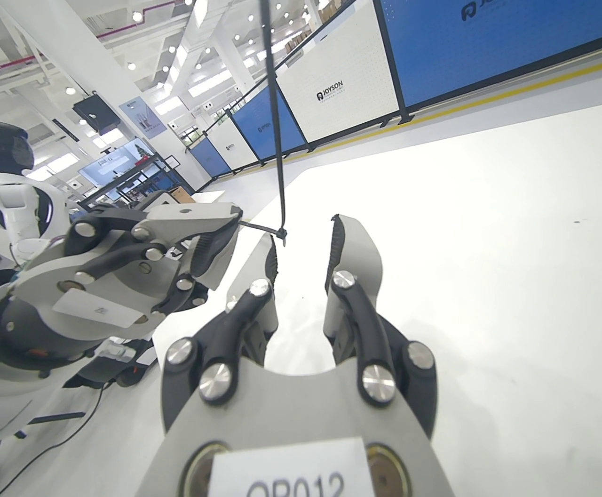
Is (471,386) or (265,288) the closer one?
(265,288)

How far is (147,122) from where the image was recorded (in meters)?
3.65

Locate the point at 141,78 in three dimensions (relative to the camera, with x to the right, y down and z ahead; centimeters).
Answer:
(-357.3, -343.1, 453.2)

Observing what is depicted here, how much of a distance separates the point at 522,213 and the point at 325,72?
2622 mm

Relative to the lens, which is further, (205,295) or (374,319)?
(205,295)

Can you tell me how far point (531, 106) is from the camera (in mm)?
1321

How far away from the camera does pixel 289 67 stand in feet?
7.88

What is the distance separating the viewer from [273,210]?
21.94 inches

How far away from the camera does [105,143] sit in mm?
3867

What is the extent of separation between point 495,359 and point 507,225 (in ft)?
0.46

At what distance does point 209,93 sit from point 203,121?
642 mm

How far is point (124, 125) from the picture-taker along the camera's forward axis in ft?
11.73

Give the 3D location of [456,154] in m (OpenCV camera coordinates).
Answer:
(0.248, -0.135, 0.349)

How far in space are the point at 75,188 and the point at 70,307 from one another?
18.186ft

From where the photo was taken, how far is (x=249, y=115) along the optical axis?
319.3cm

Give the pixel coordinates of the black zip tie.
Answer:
(277, 140)

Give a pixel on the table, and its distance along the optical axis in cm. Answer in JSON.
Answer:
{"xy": [469, 234], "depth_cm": 23.3}

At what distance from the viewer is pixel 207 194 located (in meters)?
1.57

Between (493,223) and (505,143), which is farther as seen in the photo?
(505,143)
